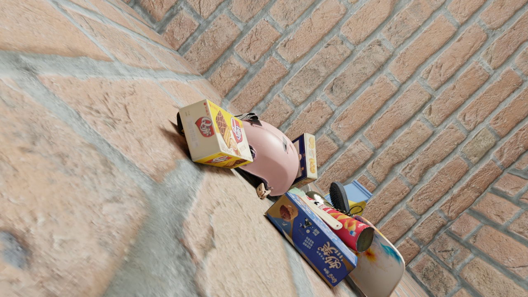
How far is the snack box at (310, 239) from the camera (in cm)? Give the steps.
Edge pixels: (277, 200), (347, 275)
Physical size across the line of sight: about 22.7 cm
Apparent size = sqrt((347 - 277)^2 + (275 - 200)^2) = 103 px
Focal length: about 380 px
Depth = focal length * physical size / apparent size = 380 * 22.7 / 103 = 83.7 cm
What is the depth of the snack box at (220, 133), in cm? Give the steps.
Edge pixels: (205, 99), (228, 168)
Physical size across the line of sight: about 15.5 cm
Apparent size = sqrt((228 - 205)^2 + (168 - 99)^2) = 73 px
Depth = focal length * physical size / apparent size = 380 * 15.5 / 73 = 80.7 cm
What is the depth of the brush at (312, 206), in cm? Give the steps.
Edge pixels: (292, 188), (340, 228)
Physical size across the line of sight: about 16.1 cm
Apparent size = sqrt((340 - 292)^2 + (228 - 188)^2) = 62 px
Depth = focal length * physical size / apparent size = 380 * 16.1 / 62 = 98.7 cm
